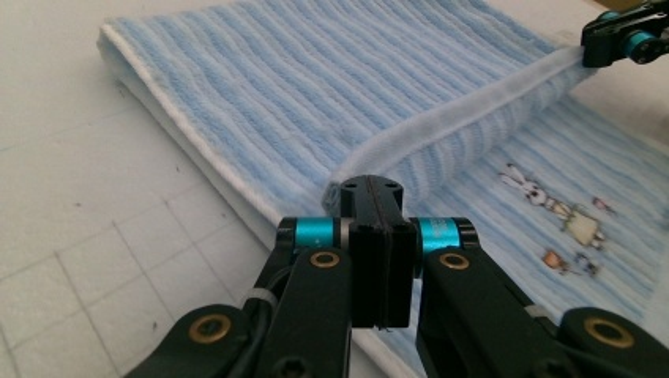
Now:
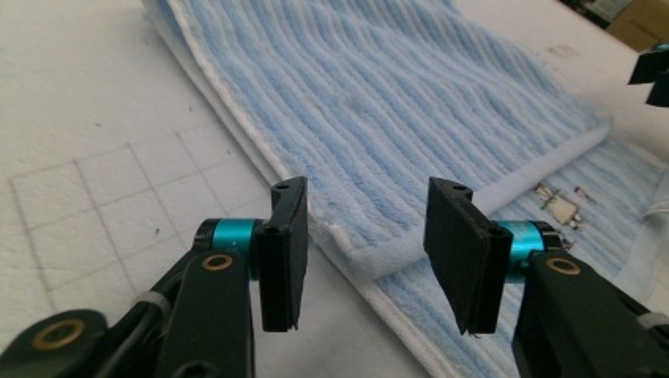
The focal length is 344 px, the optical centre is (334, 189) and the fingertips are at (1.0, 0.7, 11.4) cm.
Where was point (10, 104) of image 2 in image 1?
out of view
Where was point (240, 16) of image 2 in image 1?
[206, 58]
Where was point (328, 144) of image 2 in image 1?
[324, 187]
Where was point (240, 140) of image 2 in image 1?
[230, 199]
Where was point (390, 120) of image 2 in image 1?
[384, 146]
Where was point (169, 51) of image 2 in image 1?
[142, 104]
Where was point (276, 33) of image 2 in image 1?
[249, 67]
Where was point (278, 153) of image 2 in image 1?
[272, 203]
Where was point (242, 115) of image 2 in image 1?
[225, 168]
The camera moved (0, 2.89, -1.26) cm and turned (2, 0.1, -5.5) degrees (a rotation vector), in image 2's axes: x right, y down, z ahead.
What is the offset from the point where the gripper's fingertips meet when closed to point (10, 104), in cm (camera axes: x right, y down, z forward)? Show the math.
In image 1: out of view, so can't triangulate
Depth ≈ 14.0 cm
Right of the camera = (x − centre x) × depth ÷ focal length = (10 − 334) × 14.0 ÷ 344 = -13.2 cm
Down from the camera = (y − centre y) × depth ÷ focal length = (104 − 189) × 14.0 ÷ 344 = -3.5 cm
From the fingertips = (right, down, depth) − fingertips = (-13.2, -3.5, 14.0) − (1.0, 0.7, 11.4) = (-14.2, -4.2, 2.6) cm
Would closing now pinch that exact spot? no
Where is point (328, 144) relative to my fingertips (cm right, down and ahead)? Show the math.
In image 1: (324, 187)
Lens distortion: small
With the camera's turn undone = (324, 187) rotated by (-2, -0.1, 5.5) degrees = (323, 198)
Shift in y = 198 − 144 = 54 px
Pixels from centre = 198 − 189 = 9 px
Depth = (focal length × move down − pixels from centre × move ahead) ÷ shift = (344 × 2.89 − 9 × (-1.26)) ÷ 54 = (994.16 − (-11.34)) ÷ 54 = 1005.5 ÷ 54 = 18.6 cm
Right of the camera = (x − centre x) × depth ÷ focal length = (328 − 334) × 18.6 ÷ 344 = -0.3 cm
Down from the camera = (y − centre y) × depth ÷ focal length = (144 − 189) × 18.6 ÷ 344 = -2.4 cm
From the fingertips = (right, down, depth) − fingertips = (-0.3, -2.4, 18.6) − (1.0, 0.7, 11.4) = (-1.3, -3.1, 7.2) cm
Would closing now pinch that exact spot? no
